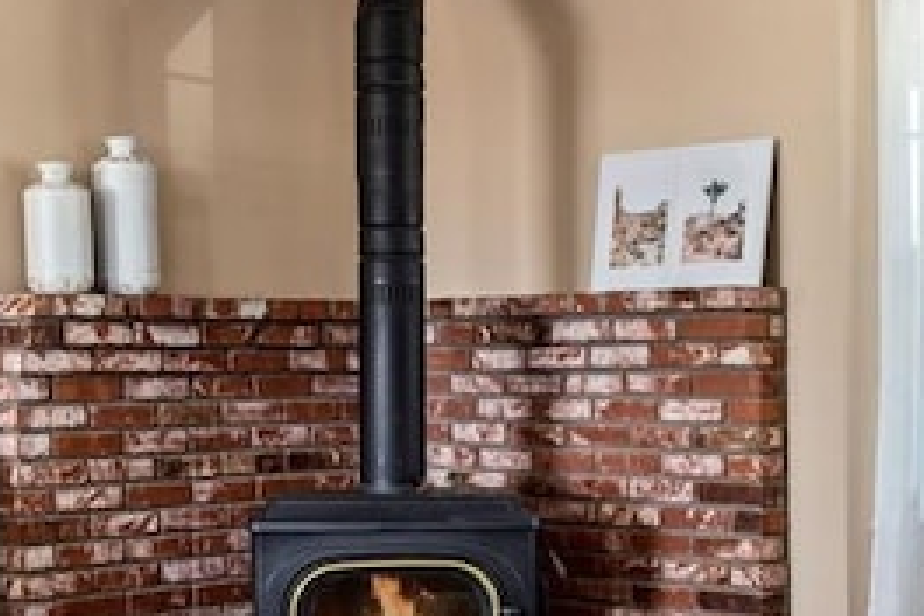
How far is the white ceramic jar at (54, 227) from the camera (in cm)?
488.7
